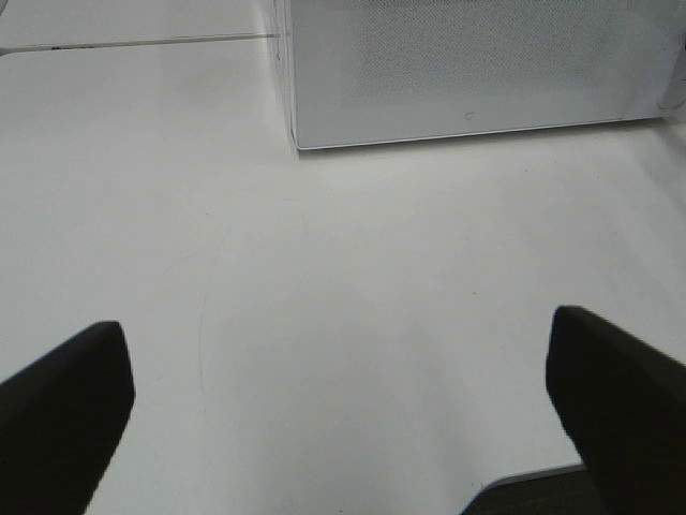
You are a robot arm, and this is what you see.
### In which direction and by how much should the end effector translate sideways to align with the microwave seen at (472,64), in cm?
12.5 to the right

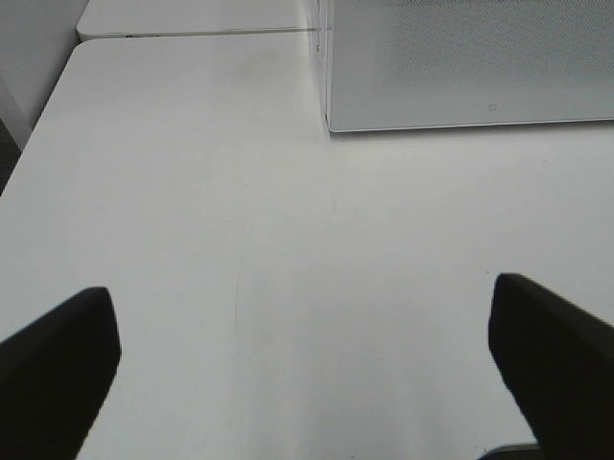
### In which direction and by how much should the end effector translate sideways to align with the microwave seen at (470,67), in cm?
15.4 to the right

